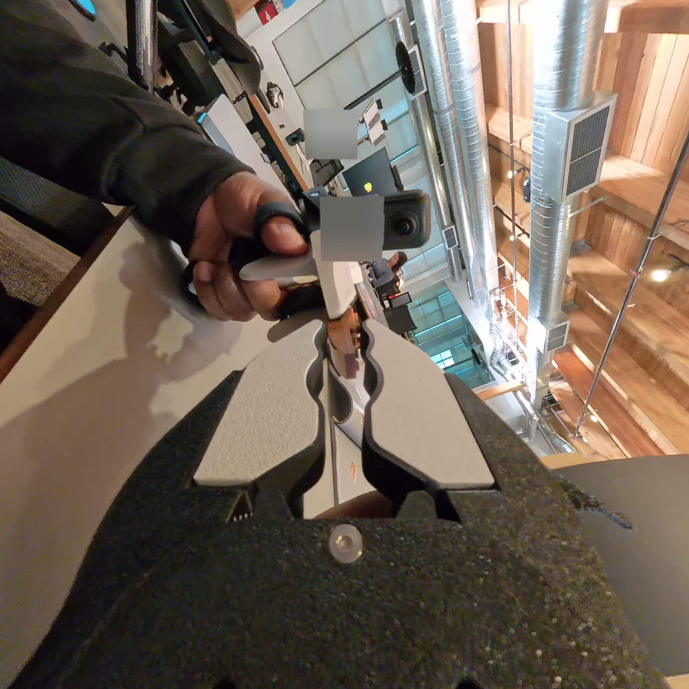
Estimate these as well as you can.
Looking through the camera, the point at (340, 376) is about 17.6 in away.
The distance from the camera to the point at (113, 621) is 1.6 in.
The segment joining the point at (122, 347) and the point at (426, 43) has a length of 236.1 in.
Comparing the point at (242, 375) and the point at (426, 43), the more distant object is the point at (426, 43).
